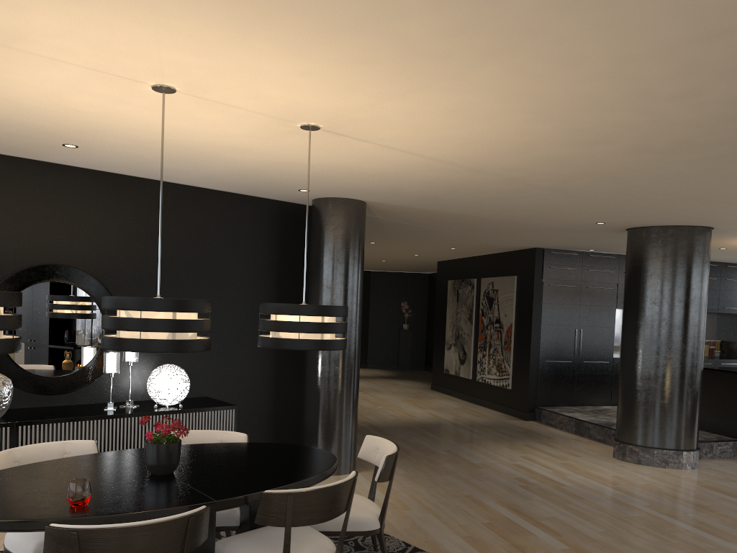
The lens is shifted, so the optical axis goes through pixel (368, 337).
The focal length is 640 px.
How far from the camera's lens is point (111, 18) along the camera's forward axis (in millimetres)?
2433

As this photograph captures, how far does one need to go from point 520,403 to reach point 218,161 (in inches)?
273

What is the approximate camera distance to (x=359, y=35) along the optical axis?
2497 millimetres

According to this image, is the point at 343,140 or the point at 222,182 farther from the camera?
the point at 222,182

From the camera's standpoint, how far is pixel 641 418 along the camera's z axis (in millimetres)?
7314

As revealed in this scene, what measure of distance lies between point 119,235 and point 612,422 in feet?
22.5

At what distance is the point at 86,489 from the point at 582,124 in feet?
10.2

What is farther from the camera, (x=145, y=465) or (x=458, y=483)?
(x=458, y=483)

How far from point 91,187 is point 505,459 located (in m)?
5.14

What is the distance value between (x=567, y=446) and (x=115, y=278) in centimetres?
579

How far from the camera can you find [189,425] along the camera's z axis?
17.5 feet

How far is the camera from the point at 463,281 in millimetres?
12232

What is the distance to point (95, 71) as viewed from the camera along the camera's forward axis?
3.01 m

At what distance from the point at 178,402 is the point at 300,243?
220 cm

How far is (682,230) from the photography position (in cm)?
708

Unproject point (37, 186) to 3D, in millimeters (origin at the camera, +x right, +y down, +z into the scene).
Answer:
(-2621, -1193, 5036)

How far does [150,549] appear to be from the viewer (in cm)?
250

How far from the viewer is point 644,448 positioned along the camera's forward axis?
7.29 meters

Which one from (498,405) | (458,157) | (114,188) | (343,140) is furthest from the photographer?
(498,405)

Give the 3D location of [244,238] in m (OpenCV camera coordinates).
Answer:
(-1.22, -0.97, 6.24)

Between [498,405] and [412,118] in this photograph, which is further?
[498,405]

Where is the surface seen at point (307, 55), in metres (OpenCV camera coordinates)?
(-0.26, -1.20, 2.72)

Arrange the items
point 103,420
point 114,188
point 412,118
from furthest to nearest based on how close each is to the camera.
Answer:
point 114,188
point 103,420
point 412,118
